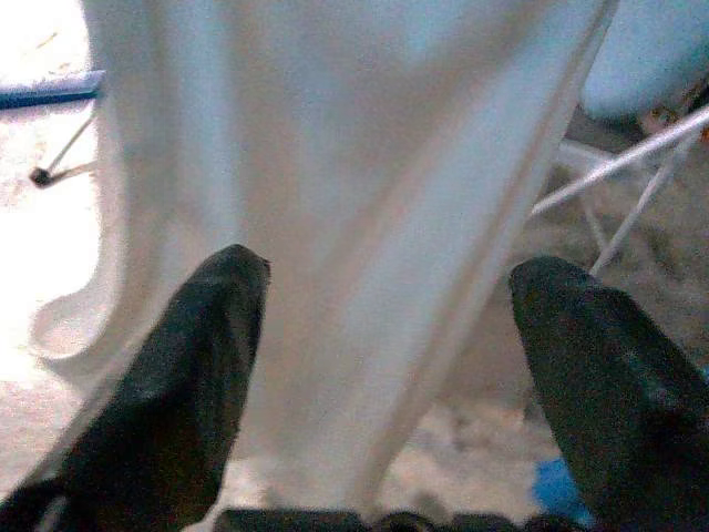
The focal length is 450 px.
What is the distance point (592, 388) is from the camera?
69mm

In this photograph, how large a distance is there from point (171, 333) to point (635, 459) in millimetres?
67

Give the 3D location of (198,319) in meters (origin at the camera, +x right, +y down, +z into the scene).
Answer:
(-0.023, 0.009, 0.066)

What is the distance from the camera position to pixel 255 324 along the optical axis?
0.086m

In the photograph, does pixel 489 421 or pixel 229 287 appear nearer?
pixel 229 287

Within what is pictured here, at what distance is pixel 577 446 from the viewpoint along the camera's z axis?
7.4 centimetres

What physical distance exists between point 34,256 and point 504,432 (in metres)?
0.968

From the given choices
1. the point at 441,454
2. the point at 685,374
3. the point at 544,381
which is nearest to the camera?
the point at 685,374

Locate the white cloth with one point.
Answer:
[356, 166]

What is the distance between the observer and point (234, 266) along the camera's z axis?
0.084m

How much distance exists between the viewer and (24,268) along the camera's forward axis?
2.784 ft

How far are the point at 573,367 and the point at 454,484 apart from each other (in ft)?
2.660

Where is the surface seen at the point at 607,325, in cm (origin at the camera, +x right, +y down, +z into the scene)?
(3.8, 1.0, 6.8)

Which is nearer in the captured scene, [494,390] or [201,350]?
[201,350]

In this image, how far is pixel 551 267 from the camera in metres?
0.092

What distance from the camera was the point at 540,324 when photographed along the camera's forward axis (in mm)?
88

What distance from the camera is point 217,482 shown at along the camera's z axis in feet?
0.230
